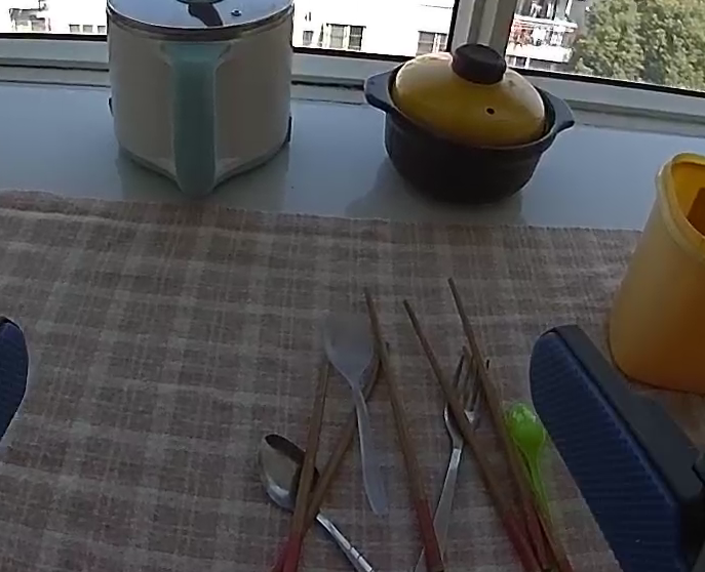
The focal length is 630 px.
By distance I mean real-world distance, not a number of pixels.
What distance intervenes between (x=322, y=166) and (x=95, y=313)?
261mm

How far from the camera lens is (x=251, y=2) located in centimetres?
49.2

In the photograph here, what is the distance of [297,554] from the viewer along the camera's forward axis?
12.68 inches

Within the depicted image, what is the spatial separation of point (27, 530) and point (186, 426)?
0.119 metres

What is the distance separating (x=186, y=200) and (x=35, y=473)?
0.896 feet

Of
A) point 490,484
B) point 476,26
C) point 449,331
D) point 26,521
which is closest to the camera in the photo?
point 26,521

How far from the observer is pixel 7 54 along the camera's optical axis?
63.4cm

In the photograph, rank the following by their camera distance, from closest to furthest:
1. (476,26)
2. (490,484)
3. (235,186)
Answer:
(490,484)
(235,186)
(476,26)

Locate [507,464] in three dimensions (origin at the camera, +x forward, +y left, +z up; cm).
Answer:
(39.0, -10.0, -11.8)

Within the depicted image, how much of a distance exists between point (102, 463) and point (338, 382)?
161mm

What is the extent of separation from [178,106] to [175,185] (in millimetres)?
113

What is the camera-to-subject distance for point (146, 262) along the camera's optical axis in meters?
0.469

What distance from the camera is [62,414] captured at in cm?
36.8

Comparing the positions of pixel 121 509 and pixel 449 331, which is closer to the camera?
pixel 121 509

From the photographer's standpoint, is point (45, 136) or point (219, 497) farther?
point (45, 136)

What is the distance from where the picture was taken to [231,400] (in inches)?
15.76

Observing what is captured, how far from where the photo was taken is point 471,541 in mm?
351

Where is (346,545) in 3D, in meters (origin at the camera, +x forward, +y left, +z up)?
(0.340, 0.000, -0.149)

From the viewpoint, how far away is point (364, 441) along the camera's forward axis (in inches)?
15.15

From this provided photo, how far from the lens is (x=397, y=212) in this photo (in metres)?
0.552

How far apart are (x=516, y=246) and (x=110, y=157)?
1.247 feet

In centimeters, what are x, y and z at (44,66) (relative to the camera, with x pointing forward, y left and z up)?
(64.6, 36.1, 24.9)

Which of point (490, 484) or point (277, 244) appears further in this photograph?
point (277, 244)
